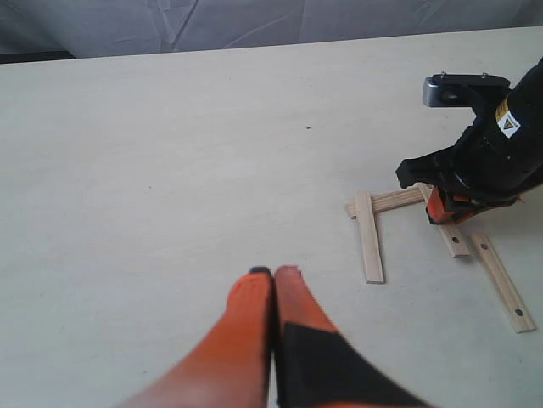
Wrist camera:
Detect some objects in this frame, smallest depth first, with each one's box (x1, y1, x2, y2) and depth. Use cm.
wooden stick: [471, 233, 536, 333], 41.1 cm
wooden stick: [355, 191, 384, 284], 46.0 cm
wooden stick: [417, 183, 471, 258], 46.5 cm
wooden stick: [345, 187, 424, 219], 49.1 cm

